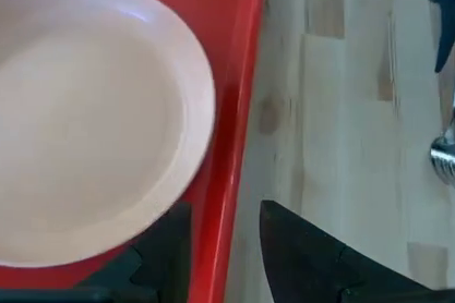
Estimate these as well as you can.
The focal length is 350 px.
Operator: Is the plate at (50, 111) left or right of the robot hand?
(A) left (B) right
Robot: A
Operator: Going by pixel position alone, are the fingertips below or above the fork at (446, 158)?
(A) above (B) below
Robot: B
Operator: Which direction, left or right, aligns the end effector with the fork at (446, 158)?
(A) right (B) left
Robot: A
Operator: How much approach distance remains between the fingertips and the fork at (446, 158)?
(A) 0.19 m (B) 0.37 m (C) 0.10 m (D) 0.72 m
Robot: A
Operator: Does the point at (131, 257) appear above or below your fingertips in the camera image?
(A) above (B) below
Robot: B
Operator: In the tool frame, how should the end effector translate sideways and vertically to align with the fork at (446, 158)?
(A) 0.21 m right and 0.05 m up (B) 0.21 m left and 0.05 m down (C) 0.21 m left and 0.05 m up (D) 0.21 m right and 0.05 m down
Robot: D
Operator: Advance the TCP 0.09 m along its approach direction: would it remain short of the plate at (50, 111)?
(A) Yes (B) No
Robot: A
